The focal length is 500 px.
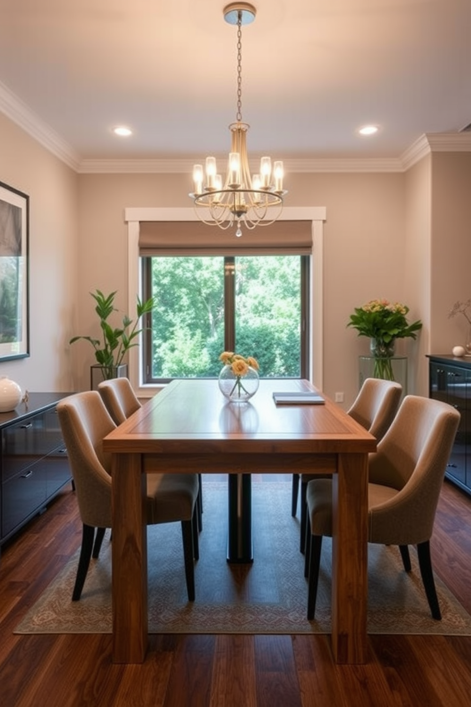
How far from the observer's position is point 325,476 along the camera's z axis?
8.22 feet

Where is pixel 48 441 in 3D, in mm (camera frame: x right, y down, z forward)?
(-1178, 551, 3123)

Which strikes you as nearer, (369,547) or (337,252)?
(369,547)

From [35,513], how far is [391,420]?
2.13 metres

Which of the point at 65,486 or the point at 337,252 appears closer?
the point at 65,486

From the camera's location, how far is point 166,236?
15.7ft

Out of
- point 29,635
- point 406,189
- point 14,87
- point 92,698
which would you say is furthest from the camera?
point 406,189

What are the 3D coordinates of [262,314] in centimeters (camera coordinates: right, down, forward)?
(28, -40, 503)

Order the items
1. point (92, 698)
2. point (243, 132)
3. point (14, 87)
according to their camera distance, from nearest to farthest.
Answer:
point (92, 698), point (243, 132), point (14, 87)

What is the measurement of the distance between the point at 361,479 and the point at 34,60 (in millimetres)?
2975

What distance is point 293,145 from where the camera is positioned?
14.3ft

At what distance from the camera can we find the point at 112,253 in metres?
4.83

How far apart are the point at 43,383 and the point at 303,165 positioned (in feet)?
10.1

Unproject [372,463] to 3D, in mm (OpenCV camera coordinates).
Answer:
(658, 528, 2385)

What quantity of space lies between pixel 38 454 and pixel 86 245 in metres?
2.49

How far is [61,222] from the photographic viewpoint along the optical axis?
4.39m

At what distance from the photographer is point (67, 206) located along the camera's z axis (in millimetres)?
4523

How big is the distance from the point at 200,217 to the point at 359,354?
202cm

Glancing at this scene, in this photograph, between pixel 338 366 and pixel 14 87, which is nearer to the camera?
pixel 14 87

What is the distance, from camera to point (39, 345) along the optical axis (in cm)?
398

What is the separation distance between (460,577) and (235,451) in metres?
1.47

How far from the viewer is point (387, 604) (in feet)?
7.04

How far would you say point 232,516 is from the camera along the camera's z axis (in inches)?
99.6
